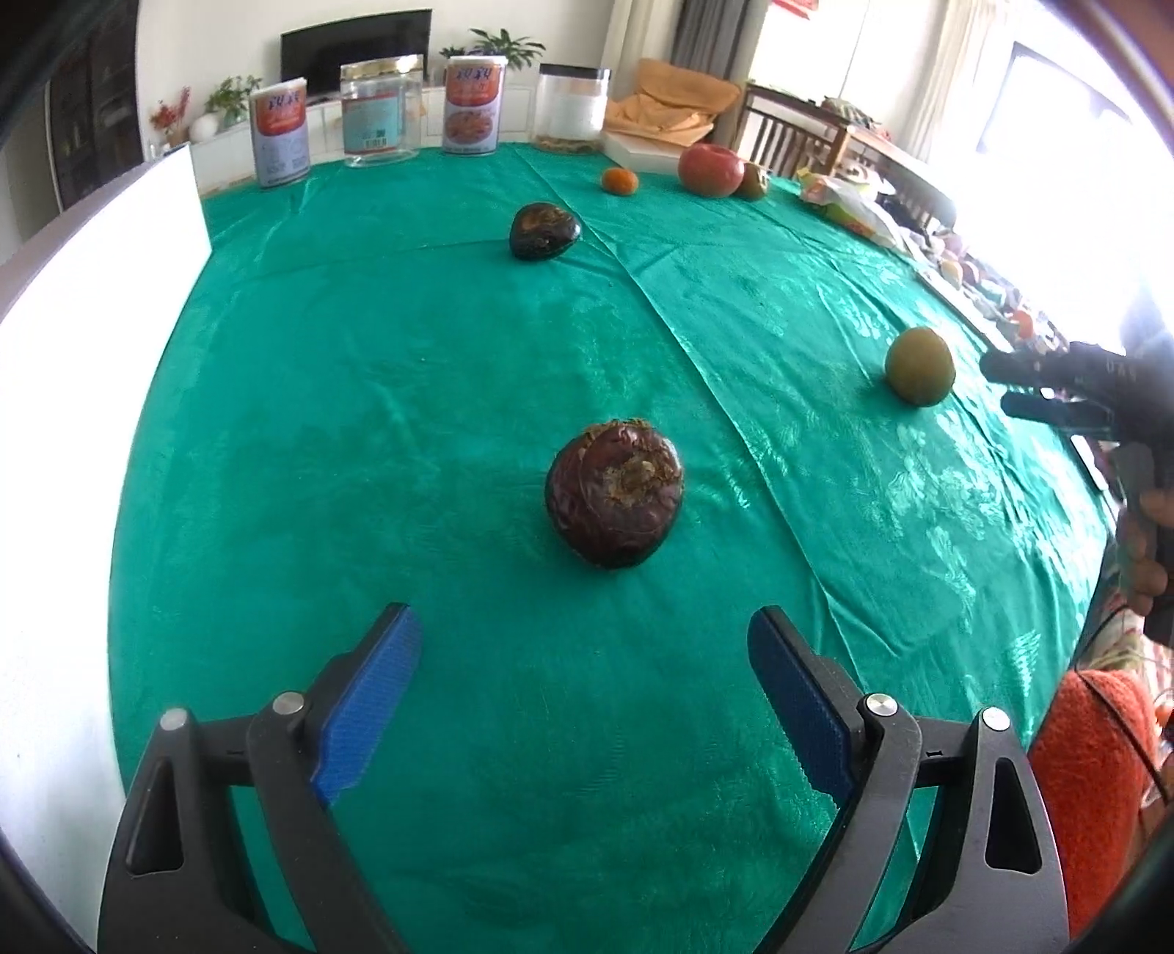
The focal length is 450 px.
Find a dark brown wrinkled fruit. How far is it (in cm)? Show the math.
Pixel: (614, 494)
Edge pixels: (566, 542), (668, 440)
Size in pixels = √((668 − 566)² + (542 − 440)²) = 144 px
Physical size ≈ 4.3 cm
Distance from the camera = focal length × physical size ÷ size in pixels = 450 × 4.3 ÷ 144 = 13.4 cm
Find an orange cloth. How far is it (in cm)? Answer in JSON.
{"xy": [672, 100], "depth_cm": 160.9}
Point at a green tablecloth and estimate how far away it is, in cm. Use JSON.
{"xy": [366, 410], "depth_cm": 15.9}
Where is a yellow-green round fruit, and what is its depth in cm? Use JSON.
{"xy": [920, 366], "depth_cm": 20.4}
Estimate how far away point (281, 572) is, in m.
0.12
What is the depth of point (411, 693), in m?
0.11
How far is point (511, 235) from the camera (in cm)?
23.3
